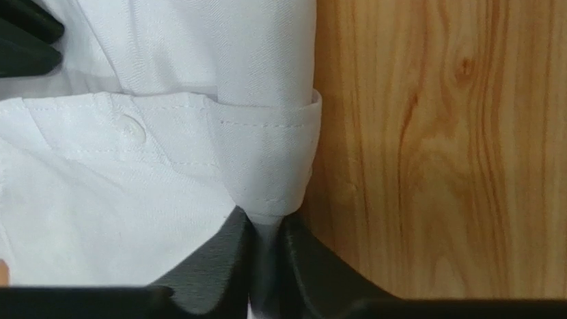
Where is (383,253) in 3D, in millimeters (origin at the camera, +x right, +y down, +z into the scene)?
(30, 29, 136)

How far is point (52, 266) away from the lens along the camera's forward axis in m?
0.26

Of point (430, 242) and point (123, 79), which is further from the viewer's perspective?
point (123, 79)

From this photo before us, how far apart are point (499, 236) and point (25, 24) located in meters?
0.19

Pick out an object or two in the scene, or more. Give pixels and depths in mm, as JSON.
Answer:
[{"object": "hemmed white shirt", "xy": [164, 6], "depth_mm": 137}]

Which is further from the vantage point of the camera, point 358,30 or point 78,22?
point 78,22

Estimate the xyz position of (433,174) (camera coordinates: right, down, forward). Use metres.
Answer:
(0.039, 0.004, 0.116)

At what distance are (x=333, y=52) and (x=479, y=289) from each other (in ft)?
0.25

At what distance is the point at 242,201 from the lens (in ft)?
0.43

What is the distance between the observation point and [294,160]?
124 mm

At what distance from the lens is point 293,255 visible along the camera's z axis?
9.5 centimetres

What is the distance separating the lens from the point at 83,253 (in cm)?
23.8

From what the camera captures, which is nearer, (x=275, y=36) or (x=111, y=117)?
(x=275, y=36)

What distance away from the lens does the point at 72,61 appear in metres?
0.18

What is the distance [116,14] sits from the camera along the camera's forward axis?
5.91 inches

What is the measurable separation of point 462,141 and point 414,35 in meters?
0.03

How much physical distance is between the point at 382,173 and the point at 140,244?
124 millimetres

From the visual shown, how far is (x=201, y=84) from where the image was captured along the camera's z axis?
14.3 centimetres
